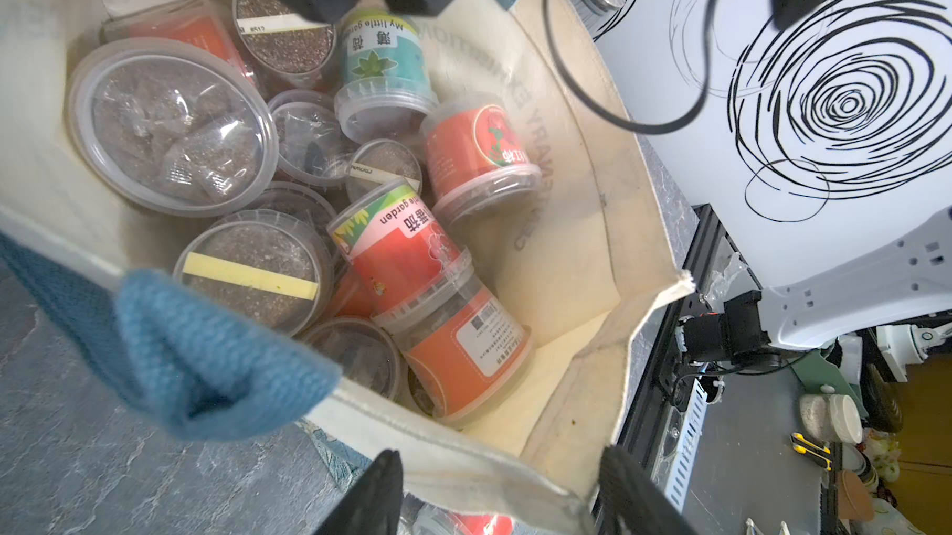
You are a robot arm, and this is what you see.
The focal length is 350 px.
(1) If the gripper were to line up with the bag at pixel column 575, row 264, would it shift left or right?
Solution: Right.
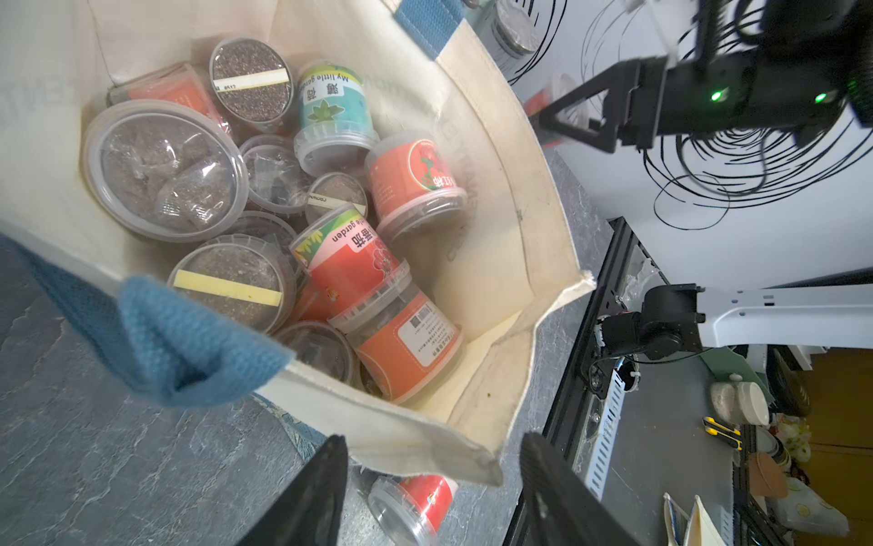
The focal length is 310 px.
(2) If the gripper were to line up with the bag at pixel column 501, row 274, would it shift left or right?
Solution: Right.
